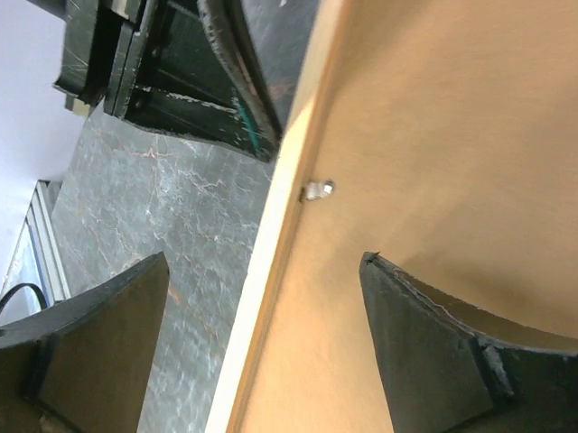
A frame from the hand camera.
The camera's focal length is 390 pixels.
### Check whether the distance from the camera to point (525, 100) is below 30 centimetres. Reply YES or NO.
YES

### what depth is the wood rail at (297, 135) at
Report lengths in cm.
It's roughly 19.8 centimetres from the lens.

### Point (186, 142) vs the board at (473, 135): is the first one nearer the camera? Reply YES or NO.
NO

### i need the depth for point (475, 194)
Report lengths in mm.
About 150 millimetres.

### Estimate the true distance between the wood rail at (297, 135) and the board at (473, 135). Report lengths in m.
0.081 metres or so.

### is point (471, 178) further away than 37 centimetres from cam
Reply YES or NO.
NO

